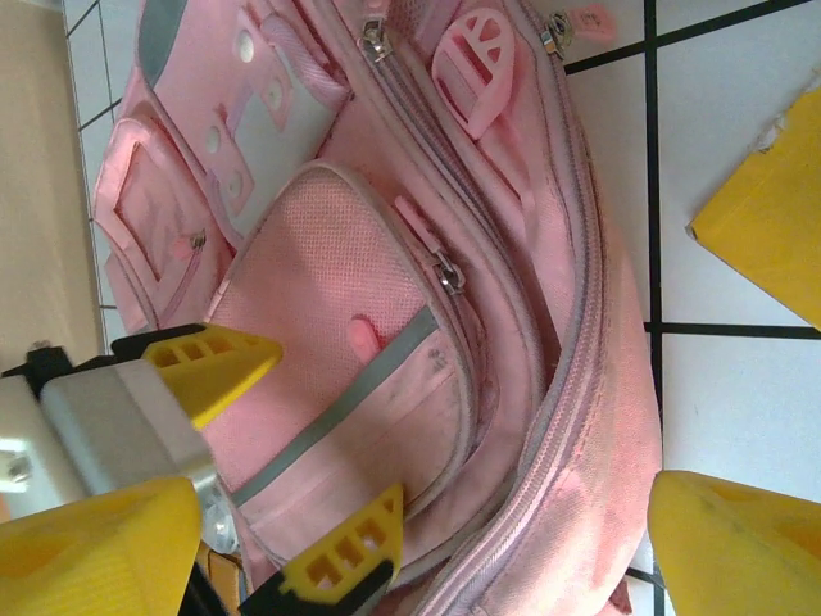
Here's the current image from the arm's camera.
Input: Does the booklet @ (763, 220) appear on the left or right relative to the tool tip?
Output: right
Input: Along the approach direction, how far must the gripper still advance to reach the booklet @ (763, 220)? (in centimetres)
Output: 8.0
